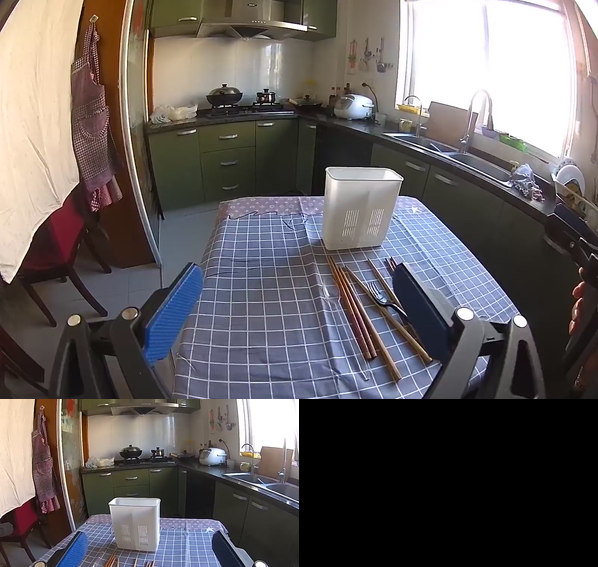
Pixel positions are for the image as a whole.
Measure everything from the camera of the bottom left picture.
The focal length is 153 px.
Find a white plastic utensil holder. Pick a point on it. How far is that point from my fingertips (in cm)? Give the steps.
Where the fingertips would meet: pixel (149, 533), depth ≈ 12.9 cm
White plastic utensil holder: pixel (135, 523), depth ≈ 42.3 cm
Forward = object depth - fingertip depth = 42.3 - 12.9 = 29.4 cm
Right of the fingertips ≈ -3.5 cm
Down from the fingertips ≈ 5.4 cm
Straight-line distance = sqrt(forward^2 + right^2 + down^2) = sqrt(29.4^2 + (-3.5)^2 + 5.4^2) = 30.1 cm
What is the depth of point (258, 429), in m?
1.22
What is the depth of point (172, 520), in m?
0.64
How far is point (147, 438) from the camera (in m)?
2.36
